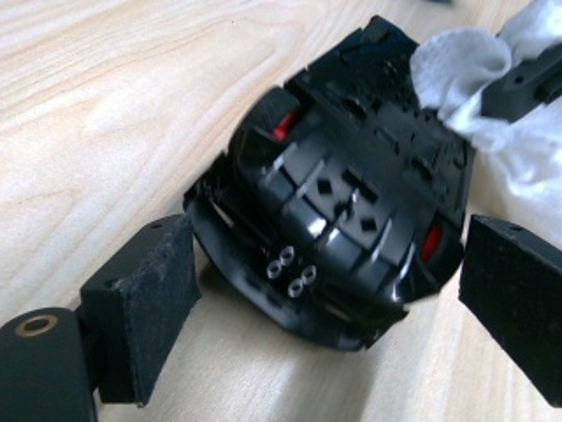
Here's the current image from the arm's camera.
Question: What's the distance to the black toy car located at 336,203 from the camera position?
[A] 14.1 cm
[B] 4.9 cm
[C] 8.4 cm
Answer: [C]

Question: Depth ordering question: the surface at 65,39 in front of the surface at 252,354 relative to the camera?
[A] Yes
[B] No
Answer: [B]

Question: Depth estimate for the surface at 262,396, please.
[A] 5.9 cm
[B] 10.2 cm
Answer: [B]

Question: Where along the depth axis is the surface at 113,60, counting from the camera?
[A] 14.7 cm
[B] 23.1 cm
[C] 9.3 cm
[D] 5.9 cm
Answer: [A]

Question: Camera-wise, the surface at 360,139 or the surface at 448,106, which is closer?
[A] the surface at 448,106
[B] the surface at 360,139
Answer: [B]

